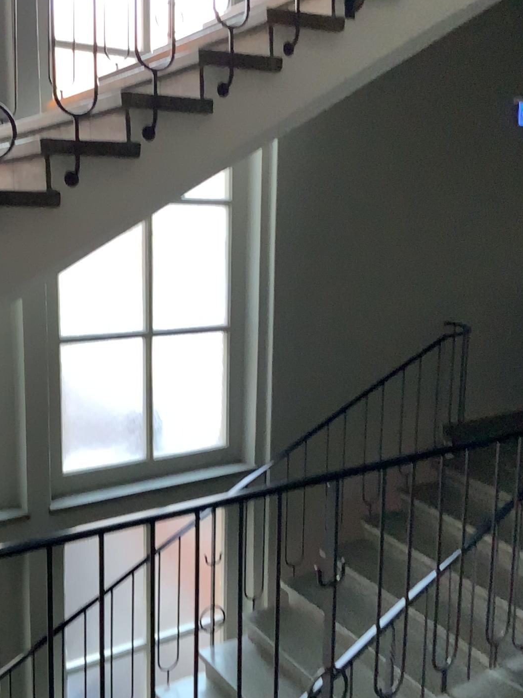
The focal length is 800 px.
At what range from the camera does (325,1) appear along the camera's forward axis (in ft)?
9.95

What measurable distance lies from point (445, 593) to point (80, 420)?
7.72 ft

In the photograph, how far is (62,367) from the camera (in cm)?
478

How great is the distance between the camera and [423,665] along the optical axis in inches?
160

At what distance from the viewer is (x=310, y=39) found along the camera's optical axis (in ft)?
10.1

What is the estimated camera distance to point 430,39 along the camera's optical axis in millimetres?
3458

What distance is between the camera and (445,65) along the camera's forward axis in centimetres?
395

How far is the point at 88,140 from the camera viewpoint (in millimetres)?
2771

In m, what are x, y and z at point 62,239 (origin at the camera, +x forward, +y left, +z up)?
(2.64, 0.66, 0.37)

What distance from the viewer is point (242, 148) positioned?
2.99m

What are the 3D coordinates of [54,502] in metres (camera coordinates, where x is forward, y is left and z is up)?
(4.80, 1.25, -0.93)

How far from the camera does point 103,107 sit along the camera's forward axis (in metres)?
2.75

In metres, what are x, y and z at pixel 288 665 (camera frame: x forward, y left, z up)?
(4.77, -0.15, -1.87)

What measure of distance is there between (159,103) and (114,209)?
412 millimetres
